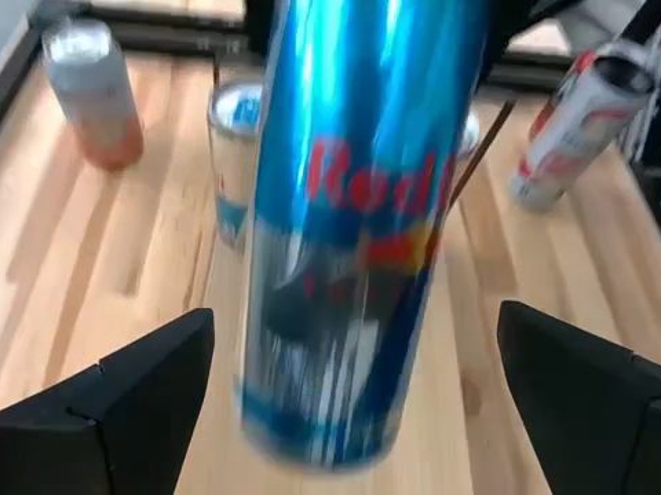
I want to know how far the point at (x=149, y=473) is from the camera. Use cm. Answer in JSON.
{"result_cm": 7.3}
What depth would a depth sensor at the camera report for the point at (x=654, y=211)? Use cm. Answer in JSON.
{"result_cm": 52.9}
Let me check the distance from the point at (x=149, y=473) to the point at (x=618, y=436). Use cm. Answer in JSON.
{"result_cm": 7.6}
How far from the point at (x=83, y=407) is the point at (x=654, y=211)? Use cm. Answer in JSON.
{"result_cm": 62.4}
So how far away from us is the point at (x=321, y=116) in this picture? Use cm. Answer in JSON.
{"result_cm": 9.4}
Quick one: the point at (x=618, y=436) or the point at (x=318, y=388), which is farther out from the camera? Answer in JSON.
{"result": "point at (x=318, y=388)"}
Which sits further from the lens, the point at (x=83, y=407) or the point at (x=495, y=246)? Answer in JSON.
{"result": "point at (x=495, y=246)"}
